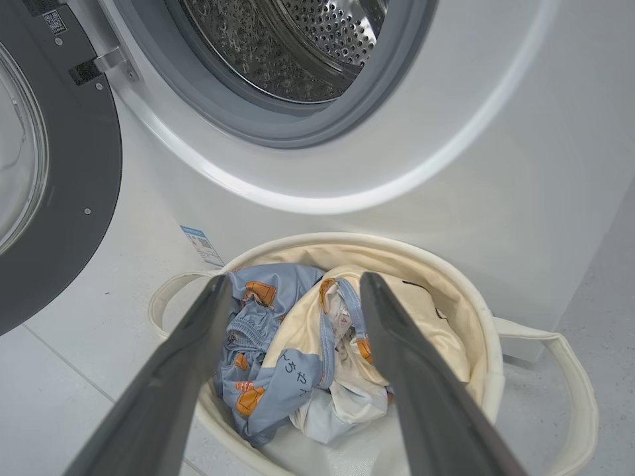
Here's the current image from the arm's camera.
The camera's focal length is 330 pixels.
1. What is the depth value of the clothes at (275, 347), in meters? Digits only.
0.313
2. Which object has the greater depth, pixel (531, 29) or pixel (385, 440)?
pixel (385, 440)
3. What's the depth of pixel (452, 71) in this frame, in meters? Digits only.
0.238
